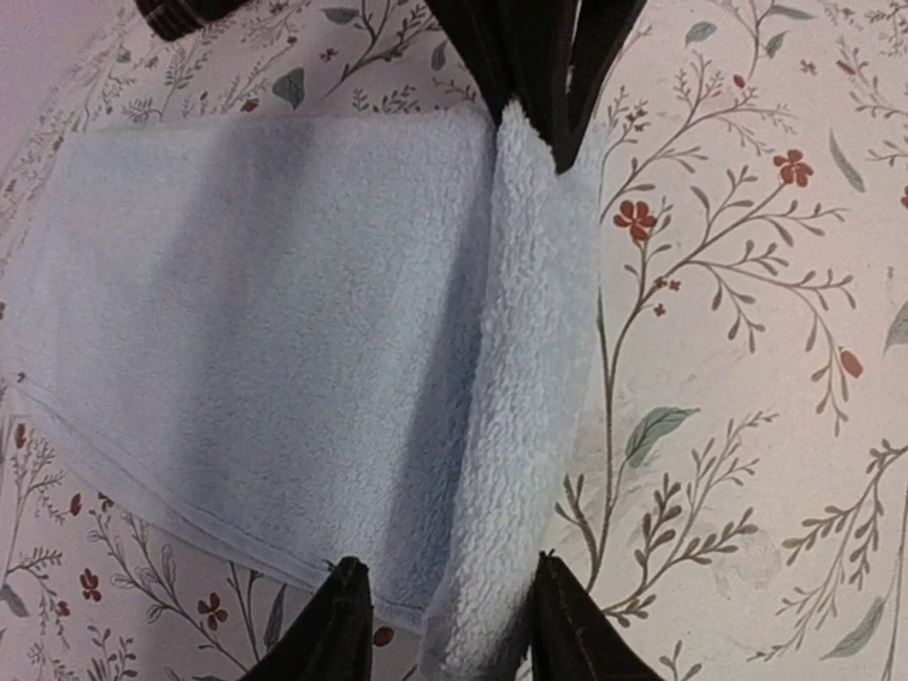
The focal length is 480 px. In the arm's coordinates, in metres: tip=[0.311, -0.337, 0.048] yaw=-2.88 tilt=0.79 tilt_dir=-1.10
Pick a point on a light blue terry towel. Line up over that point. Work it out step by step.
Light blue terry towel: pixel (298, 334)
Spot straight below the gripper: (451, 578)
Offset right in the picture ~ -0.062 m
Offset up in the picture ~ 0.071 m
Picture right, in the arm's axes = (cos(yaw), sin(yaw)) = (cos(-2.88), sin(-2.88)) = (-0.966, -0.259)
Picture up, in the arm's axes = (-sin(yaw), cos(yaw)) = (0.259, -0.966)
Move = offset right * picture right + offset up * picture up = -0.062 * (-0.966, -0.259) + 0.071 * (0.259, -0.966) = (0.078, -0.053) m
Target = tip + move = (0.311, -0.337) + (0.078, -0.053) = (0.389, -0.390) m
Distance to move = sqrt(0.078**2 + (-0.053)**2) = 0.094 m
Already lined up (within 0.02 m)? 0.094 >= 0.02, so no
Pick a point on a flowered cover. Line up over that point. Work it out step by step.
Flowered cover: pixel (729, 518)
Spot straight below the gripper: (451, 578)
Offset right in the picture ~ 0.075 m
Offset up in the picture ~ 0.005 m
Picture right, in the arm's axes = (cos(yaw), sin(yaw)) = (cos(-2.88), sin(-2.88)) = (-0.966, -0.259)
Picture up, in the arm's axes = (-sin(yaw), cos(yaw)) = (0.259, -0.966)
Move = offset right * picture right + offset up * picture up = 0.075 * (-0.966, -0.259) + 0.005 * (0.259, -0.966) = (-0.071, -0.024) m
Target = tip + move = (0.311, -0.337) + (-0.071, -0.024) = (0.240, -0.361) m
Distance to move = sqrt((-0.071)**2 + (-0.024)**2) = 0.075 m
Already lined up (within 0.02 m)? 0.075 >= 0.02, so no
